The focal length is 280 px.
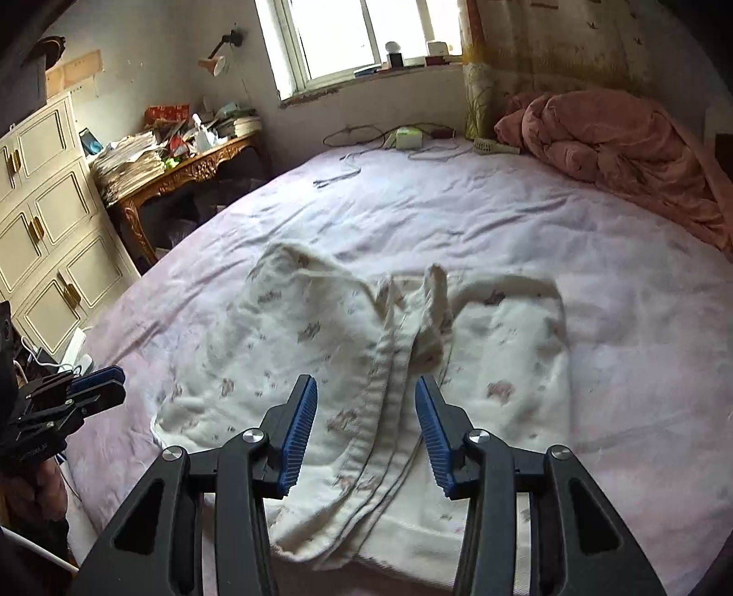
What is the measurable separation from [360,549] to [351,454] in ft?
0.217

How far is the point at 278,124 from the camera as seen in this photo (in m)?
1.264

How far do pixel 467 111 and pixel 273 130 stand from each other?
0.993m

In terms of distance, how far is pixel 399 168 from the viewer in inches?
29.88

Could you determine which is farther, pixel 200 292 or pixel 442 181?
pixel 442 181

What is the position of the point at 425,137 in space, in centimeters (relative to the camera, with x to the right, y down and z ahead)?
(22.6, -62.6, 96.8)

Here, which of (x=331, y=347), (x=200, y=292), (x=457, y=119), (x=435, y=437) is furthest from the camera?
(x=457, y=119)

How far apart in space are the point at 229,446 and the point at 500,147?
999mm

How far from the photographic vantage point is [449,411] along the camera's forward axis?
88 mm

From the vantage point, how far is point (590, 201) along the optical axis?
0.449 meters

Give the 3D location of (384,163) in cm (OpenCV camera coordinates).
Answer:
(5.5, -42.6, 83.1)

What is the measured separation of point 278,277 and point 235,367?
0.359 ft

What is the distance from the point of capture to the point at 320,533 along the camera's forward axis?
0.397 feet

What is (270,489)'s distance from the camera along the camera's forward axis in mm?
60

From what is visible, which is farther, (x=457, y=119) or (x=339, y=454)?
(x=457, y=119)

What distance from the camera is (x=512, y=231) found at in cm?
40.3

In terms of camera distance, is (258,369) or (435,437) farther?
(258,369)

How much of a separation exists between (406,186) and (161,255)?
1.174 metres

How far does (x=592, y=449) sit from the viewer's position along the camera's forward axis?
0.149 m

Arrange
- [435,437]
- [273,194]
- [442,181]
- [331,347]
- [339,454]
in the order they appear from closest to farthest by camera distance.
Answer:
1. [435,437]
2. [339,454]
3. [331,347]
4. [442,181]
5. [273,194]

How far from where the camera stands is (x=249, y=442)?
2.72 inches

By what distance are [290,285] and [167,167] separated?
3.866 feet

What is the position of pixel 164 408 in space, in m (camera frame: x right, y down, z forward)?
(-0.198, 0.105, 0.211)
